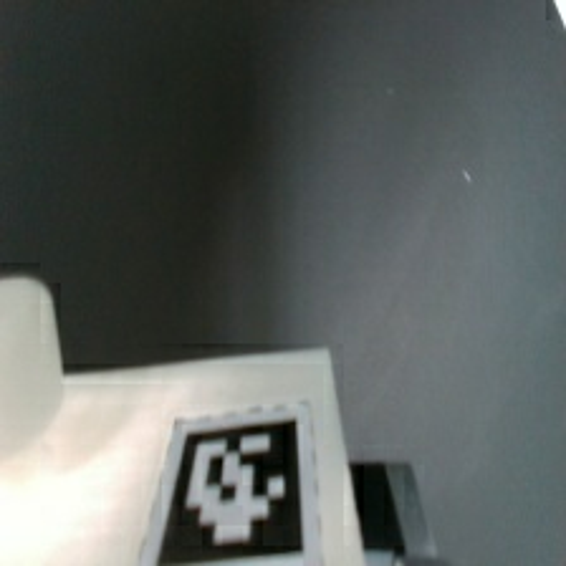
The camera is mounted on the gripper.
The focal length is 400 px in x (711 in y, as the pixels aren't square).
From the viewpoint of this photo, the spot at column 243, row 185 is 13 cm away.
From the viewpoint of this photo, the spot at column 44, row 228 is 12 cm away.
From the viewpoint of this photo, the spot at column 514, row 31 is 13 cm away.
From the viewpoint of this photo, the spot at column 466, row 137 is 14 cm away.
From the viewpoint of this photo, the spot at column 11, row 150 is 12 cm away.
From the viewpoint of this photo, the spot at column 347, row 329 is 14 cm away.
